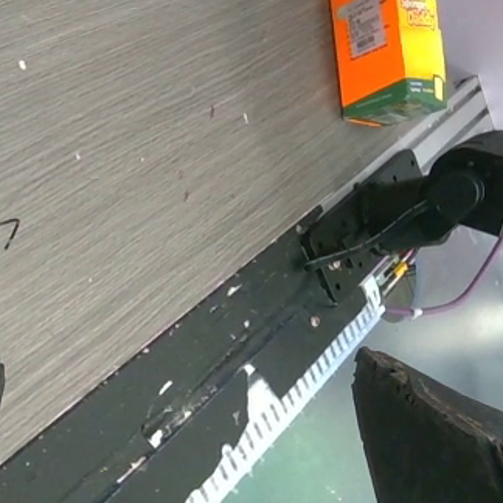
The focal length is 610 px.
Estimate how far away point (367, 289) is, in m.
0.565
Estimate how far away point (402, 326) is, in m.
0.597
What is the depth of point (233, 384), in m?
0.450
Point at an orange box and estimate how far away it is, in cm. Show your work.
Location: (385, 24)
Edge pixels: (336, 44), (439, 32)
Size in pixels = sqrt((439 - 336)^2 + (44 - 32)^2) = 104 px
Real size ≈ 9.1 cm
Depth = focal length * real size / size in pixels = 610 * 9.1 / 104 = 53.4 cm
